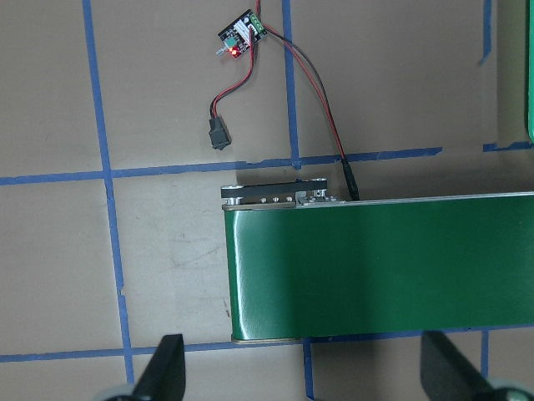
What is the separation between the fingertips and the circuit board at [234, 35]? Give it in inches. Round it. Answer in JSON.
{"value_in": 16}
